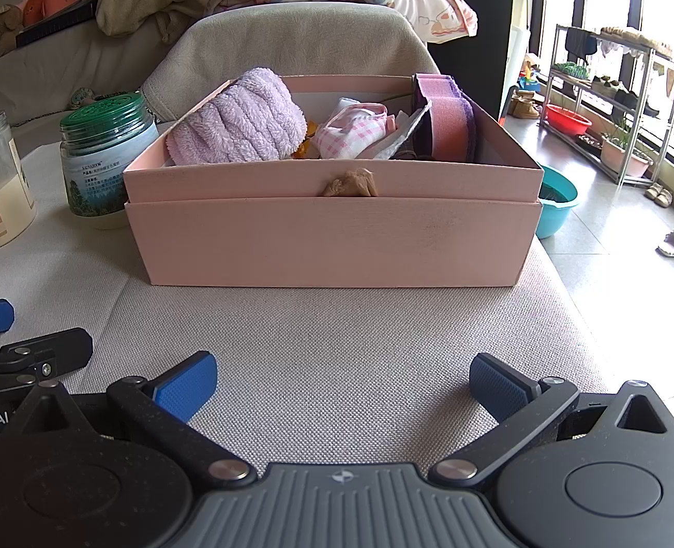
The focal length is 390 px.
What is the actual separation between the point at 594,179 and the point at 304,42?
1.83 m

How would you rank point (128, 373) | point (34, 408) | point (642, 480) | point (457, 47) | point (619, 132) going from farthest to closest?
point (619, 132) → point (457, 47) → point (128, 373) → point (34, 408) → point (642, 480)

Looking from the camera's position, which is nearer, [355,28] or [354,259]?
[354,259]

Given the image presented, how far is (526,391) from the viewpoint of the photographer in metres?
0.09

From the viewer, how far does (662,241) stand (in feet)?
3.81

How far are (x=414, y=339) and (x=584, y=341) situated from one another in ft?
0.29

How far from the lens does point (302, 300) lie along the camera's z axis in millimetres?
185

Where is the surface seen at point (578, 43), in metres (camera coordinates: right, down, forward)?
(1.433, -1.366, 1.653)

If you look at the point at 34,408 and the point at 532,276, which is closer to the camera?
the point at 34,408

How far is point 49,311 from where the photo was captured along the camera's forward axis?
0.17 m

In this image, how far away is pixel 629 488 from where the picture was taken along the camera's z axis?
0.138ft

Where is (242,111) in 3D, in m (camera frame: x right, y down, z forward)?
(-0.050, -0.085, 0.185)

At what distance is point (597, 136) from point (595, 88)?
1.161 feet

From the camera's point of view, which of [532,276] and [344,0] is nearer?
[532,276]

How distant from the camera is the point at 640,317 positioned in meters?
0.88

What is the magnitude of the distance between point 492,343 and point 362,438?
74 millimetres

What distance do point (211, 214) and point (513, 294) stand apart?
15.4cm

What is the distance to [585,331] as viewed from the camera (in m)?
0.17

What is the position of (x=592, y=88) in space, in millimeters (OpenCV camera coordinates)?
(1417, -1022, 1613)

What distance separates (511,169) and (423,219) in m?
0.04

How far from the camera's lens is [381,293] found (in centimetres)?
18.9

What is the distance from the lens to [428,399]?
143 millimetres

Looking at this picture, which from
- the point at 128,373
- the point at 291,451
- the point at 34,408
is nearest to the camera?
the point at 34,408
